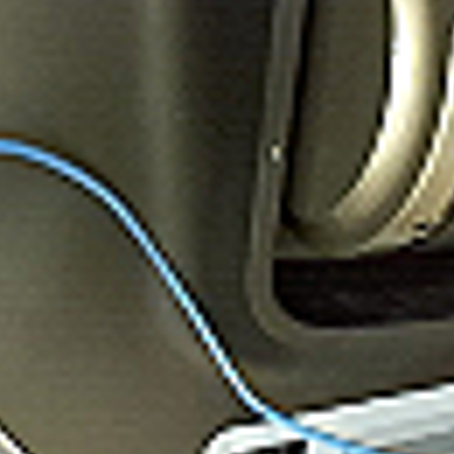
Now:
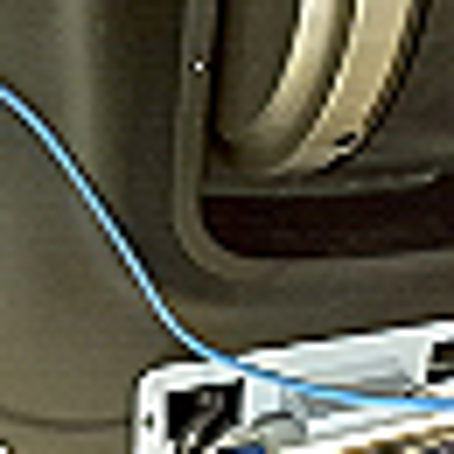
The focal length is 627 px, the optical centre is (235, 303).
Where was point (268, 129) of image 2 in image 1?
[349, 216]
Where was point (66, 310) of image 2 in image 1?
[141, 380]
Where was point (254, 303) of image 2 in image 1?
[318, 366]
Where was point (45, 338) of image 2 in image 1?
[121, 407]
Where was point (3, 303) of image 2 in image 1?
[83, 376]
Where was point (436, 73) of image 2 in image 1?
out of view
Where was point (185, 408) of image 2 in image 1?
out of view
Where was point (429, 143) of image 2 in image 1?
out of view
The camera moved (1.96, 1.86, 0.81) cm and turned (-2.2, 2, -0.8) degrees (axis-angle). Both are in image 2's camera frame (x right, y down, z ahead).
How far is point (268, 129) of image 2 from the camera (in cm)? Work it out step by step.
Same point in image 1: (349, 216)
Lens distortion: small
Without the rotation = (349, 216) rotated by (2.2, -2, 0.8) degrees = (329, 193)
Disparity in y = 193 − 129 = 64 px
Pixels from centre = 193 − 303 = -110 px
Depth = (focal length × move down − pixels from centre × move ahead) / disparity = (627 × 1.86 − (-110) × 0.81) / 64 = (1166.22 − (-89.1)) / 64 = 1255.32 / 64 = 19.6 cm
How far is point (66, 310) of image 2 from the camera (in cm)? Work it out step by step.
Same point in image 1: (141, 380)
Lens distortion: small
Without the rotation = (141, 380) rotated by (2.2, -2, 0.8) degrees = (118, 355)
Disparity in x = 118 − 66 = 52 px
Pixels from centre = 118 − 235 = -117 px
Depth = (focal length × move right − pixels from centre × move ahead) / disparity = (627 × 1.96 − (-117) × 0.81) / 52 = (1228.92 − (-94.77)) / 52 = 1323.69 / 52 = 25.5 cm
